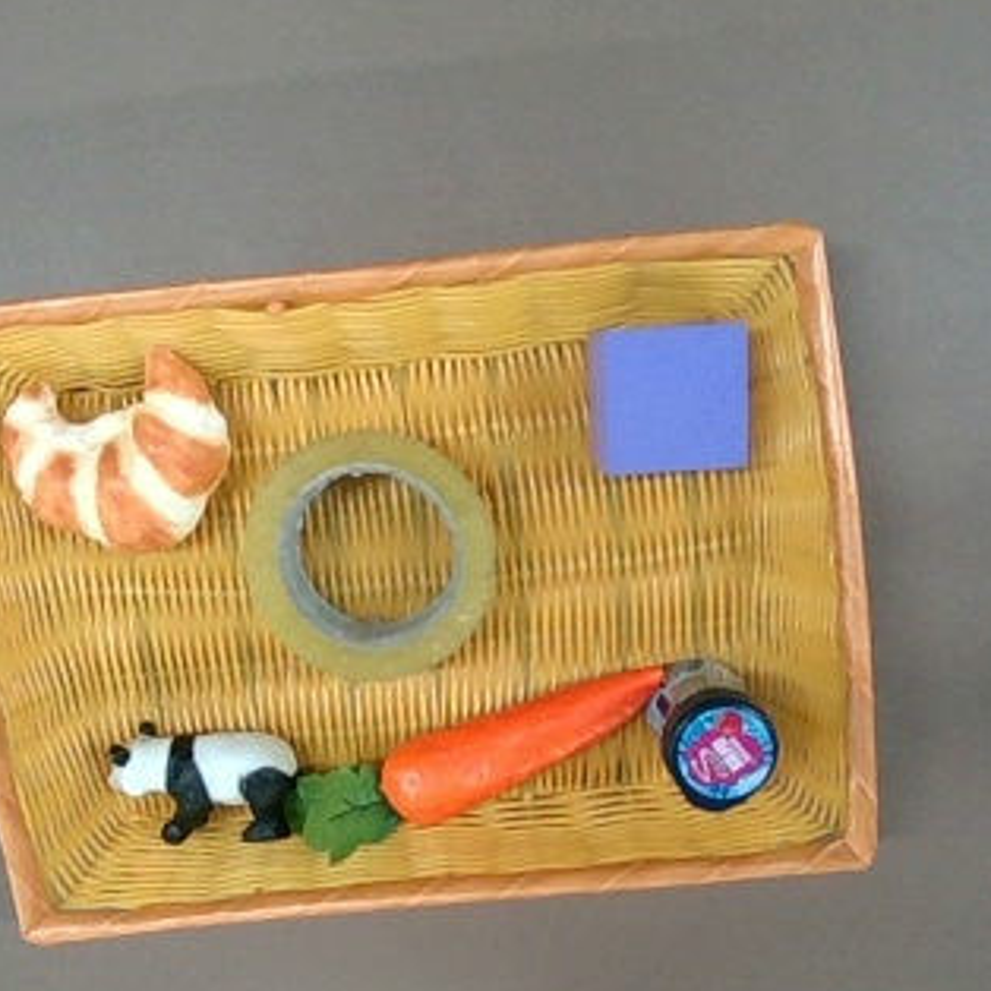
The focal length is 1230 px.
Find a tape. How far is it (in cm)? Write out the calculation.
Location: (358, 651)
Edge pixels: (281, 466), (460, 644)
Apparent size = √((460 − 281)² + (644 − 466)²) = 252 px
Real size ≈ 11.1 cm
Distance = focal length × real size ÷ apparent size = 1230 × 11.1 ÷ 252 = 54.2 cm
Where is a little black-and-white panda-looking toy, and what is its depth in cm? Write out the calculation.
Location: (209, 771)
Edge pixels: (112, 780), (289, 794)
Apparent size = √((289 − 112)² + (794 − 780)²) = 178 px
Real size ≈ 8.4 cm
Distance = focal length × real size ÷ apparent size = 1230 × 8.4 ÷ 178 = 58.0 cm
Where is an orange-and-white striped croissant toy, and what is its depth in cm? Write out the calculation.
Location: (127, 478)
Edge pixels: (23, 493), (224, 426)
Apparent size = √((224 − 23)² + (493 − 426)²) = 212 px
Real size ≈ 9.4 cm
Distance = focal length × real size ÷ apparent size = 1230 × 9.4 ÷ 212 = 54.5 cm
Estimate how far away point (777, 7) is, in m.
0.55
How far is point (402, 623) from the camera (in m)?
0.58
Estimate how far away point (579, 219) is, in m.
0.57
